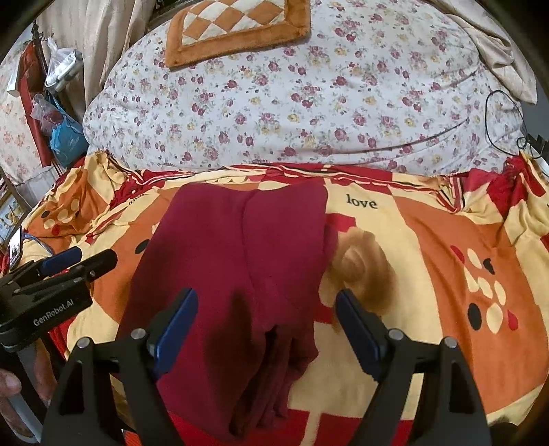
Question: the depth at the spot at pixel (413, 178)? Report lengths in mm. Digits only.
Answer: 348

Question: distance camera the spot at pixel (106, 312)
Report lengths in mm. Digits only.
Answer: 222

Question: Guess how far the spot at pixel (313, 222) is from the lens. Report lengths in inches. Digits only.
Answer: 7.1

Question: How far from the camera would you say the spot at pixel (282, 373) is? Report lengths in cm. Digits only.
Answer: 13.2

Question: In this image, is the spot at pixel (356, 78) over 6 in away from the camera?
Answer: yep

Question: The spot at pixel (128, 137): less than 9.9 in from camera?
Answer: nope

